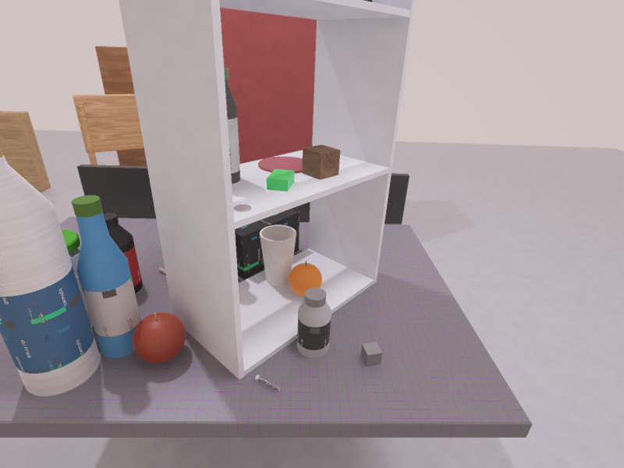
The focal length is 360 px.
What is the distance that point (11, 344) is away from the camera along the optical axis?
0.423 metres

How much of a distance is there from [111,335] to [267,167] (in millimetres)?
327

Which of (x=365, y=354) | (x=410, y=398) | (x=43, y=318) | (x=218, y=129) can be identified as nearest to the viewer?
(x=218, y=129)

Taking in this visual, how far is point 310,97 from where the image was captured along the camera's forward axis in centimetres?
161.3

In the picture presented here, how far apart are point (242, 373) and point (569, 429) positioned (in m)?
1.228

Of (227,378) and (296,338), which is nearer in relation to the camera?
(227,378)

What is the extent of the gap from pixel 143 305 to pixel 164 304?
0.111ft

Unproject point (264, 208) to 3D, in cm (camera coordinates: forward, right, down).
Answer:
(43.2, -5.6, -3.0)

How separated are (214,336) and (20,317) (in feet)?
0.723

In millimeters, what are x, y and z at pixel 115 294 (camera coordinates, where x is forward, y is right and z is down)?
(480, -259, 80)

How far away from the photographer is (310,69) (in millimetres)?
1561

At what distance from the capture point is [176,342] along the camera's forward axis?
0.499 meters

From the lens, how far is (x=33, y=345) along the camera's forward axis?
1.390 feet

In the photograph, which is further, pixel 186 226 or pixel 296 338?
pixel 296 338

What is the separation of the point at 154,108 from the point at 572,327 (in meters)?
1.884

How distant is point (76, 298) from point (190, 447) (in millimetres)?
833

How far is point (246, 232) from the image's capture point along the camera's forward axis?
679 mm

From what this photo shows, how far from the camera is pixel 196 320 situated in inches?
20.91

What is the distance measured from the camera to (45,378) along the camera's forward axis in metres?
0.448

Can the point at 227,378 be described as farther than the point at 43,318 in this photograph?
Yes

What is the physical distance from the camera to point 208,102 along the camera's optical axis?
1.127 ft

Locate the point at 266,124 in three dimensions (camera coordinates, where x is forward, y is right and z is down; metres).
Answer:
(1.660, -0.209, -0.501)

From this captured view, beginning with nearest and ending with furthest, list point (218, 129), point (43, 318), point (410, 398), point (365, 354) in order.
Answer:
1. point (218, 129)
2. point (43, 318)
3. point (410, 398)
4. point (365, 354)
